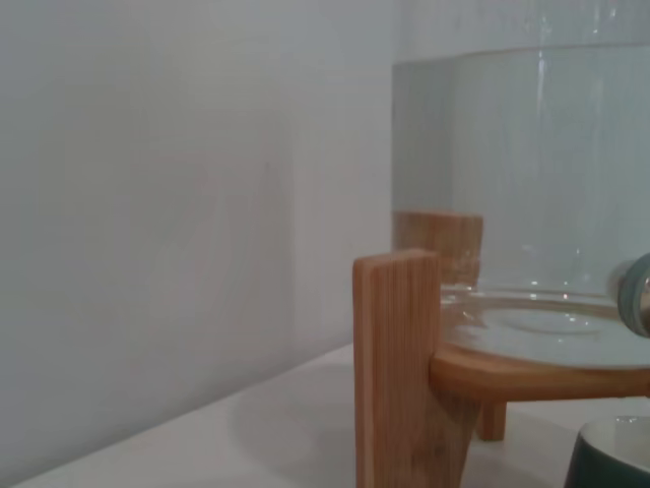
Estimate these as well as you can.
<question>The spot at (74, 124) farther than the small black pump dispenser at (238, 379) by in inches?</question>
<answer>Not in view.</answer>
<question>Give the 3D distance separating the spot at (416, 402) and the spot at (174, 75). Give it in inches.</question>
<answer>10.1</answer>
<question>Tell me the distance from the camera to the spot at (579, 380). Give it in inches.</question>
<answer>9.1</answer>
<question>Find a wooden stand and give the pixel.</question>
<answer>(398, 367)</answer>
